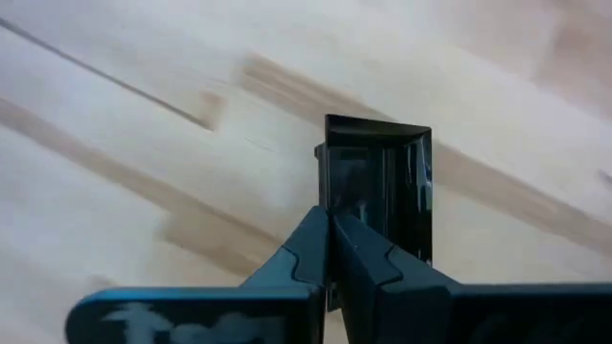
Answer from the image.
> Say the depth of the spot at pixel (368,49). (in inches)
5.8in
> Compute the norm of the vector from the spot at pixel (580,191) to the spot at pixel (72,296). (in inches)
9.7in
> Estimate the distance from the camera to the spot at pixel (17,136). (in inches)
6.1in
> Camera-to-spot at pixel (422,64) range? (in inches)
5.8in
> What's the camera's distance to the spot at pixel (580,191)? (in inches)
5.6in
